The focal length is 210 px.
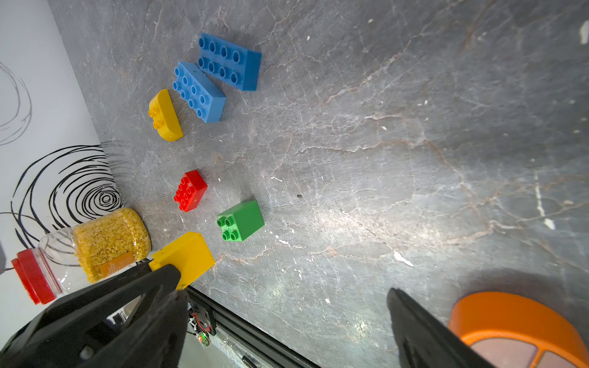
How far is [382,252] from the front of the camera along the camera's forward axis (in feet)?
0.590

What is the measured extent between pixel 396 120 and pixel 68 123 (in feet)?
2.409

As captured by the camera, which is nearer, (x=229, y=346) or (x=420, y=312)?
(x=420, y=312)

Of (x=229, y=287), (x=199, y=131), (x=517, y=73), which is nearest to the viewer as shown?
(x=517, y=73)

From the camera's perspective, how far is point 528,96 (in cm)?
10.8

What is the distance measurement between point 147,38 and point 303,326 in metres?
0.421

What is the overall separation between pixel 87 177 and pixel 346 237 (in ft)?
2.329

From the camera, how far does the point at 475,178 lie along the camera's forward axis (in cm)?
12.9

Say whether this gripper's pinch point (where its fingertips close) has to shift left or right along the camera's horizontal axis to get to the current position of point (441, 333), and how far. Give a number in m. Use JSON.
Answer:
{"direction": "right", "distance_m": 0.049}

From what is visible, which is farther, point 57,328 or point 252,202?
point 252,202

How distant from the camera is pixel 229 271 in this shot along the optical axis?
0.343 metres

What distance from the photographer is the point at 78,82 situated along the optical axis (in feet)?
1.613

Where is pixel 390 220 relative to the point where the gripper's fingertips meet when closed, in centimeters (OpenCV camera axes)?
(8.2, -2.3, 7.2)

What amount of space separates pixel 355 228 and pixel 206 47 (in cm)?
21.3

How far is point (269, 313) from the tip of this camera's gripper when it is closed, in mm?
254

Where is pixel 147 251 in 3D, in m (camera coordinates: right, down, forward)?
(-0.362, 0.163, 0.528)

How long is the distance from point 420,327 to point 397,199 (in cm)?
10.1

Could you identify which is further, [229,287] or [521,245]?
[229,287]

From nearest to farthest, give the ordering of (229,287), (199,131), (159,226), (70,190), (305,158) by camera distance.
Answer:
1. (305,158)
2. (199,131)
3. (229,287)
4. (159,226)
5. (70,190)

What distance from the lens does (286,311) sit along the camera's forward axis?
11.20 inches

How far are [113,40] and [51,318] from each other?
383 mm

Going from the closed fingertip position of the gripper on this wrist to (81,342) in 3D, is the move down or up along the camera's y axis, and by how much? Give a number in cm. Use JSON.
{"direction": "down", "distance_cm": 3.9}

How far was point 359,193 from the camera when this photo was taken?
0.576ft

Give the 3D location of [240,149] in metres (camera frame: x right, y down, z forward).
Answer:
(-0.056, -0.038, 0.242)

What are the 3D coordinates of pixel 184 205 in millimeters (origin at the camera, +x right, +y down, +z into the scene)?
(-161, 32, 321)

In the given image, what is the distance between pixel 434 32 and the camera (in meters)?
0.121

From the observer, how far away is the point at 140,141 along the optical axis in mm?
392
